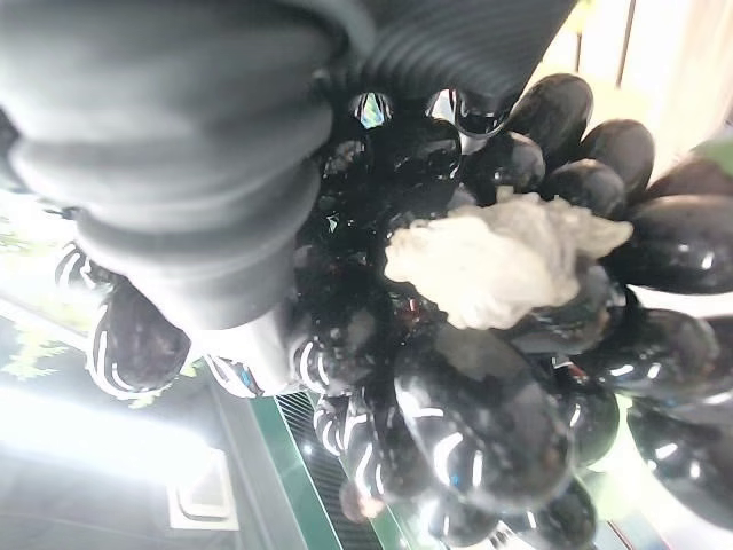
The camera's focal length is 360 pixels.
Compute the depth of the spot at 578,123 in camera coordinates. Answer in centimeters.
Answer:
Approximately 9 cm.
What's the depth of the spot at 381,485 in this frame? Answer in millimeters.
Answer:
Approximately 79 mm.
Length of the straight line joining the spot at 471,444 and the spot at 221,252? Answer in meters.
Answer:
Approximately 0.05 m.
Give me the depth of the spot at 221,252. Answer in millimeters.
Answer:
Approximately 60 mm.
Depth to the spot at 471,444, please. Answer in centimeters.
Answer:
Approximately 6 cm.
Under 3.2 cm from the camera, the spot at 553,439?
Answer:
Nope.
